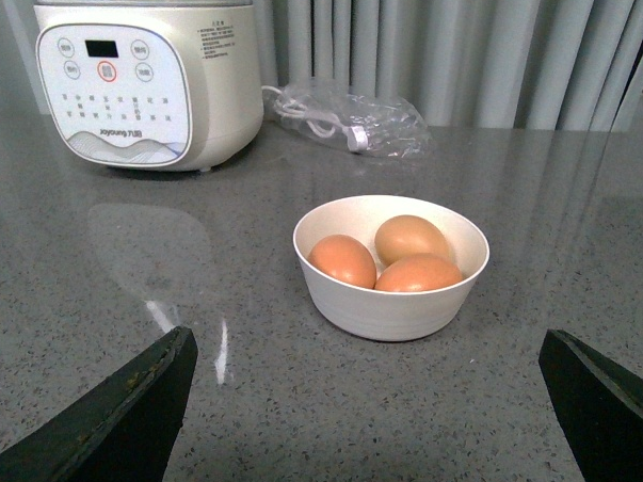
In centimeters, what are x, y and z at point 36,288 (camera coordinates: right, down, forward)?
(-20.0, 3.3, 29.8)

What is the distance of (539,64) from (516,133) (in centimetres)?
11.0

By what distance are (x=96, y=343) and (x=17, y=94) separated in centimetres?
68.6

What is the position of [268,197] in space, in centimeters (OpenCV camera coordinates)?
(-5.4, -4.3, 43.0)

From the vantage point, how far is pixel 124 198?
0.427m

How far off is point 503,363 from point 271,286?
15.6cm

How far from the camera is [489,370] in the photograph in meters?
0.231

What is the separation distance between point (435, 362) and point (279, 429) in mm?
94

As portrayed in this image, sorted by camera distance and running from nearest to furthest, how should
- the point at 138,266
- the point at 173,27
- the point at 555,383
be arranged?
the point at 555,383 < the point at 138,266 < the point at 173,27

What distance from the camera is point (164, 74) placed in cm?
39.2

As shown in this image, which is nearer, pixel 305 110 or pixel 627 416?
pixel 627 416

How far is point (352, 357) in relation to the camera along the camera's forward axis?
0.788ft

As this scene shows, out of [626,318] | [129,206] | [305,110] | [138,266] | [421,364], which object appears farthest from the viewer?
[305,110]

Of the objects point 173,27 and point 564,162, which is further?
point 564,162

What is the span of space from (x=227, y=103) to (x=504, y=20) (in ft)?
1.396

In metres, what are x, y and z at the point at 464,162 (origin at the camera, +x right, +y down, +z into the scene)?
(0.178, -0.098, 0.527)

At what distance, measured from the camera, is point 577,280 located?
0.305 meters

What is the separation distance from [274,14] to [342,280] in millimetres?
525

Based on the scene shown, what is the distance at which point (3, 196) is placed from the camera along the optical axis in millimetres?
433

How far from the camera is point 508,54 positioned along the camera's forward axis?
0.616 meters

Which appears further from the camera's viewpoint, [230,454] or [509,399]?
[509,399]

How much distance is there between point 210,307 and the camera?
280 mm

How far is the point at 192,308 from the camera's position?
279mm
